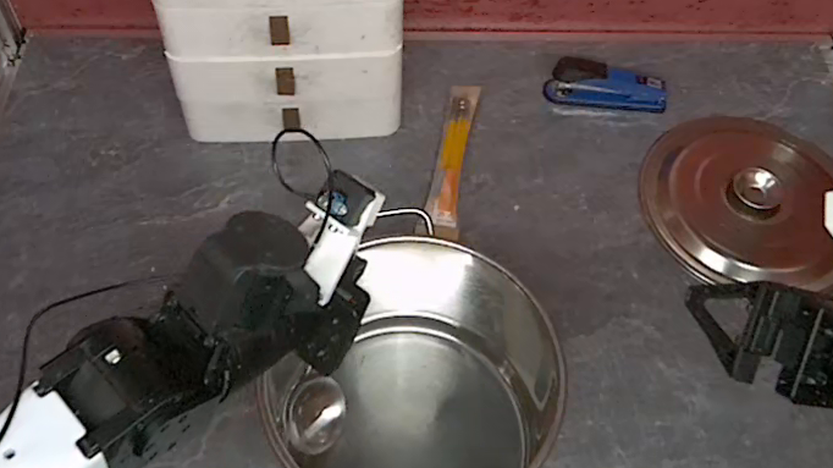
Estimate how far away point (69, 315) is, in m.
0.967
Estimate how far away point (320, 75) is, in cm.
102.0
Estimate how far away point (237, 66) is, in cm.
100.3
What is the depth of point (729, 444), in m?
0.883
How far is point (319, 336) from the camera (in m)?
0.655
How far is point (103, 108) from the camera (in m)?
1.157
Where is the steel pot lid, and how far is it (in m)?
(744, 198), 1.039 m
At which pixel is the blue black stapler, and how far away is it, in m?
(586, 83), 1.163 m
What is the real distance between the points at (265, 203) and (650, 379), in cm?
47.5
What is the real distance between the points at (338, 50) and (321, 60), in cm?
2.3
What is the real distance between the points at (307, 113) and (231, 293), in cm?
56.7
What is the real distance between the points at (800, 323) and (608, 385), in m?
0.405
